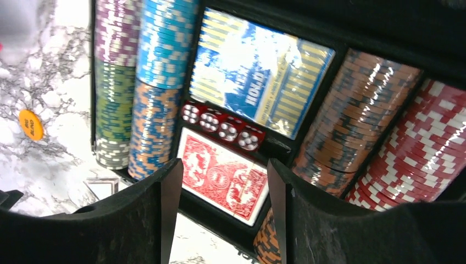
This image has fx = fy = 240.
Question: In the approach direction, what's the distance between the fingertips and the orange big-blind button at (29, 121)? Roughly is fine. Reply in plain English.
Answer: Approx. 16 cm.

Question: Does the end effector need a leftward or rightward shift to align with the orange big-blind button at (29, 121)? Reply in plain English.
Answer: Left.

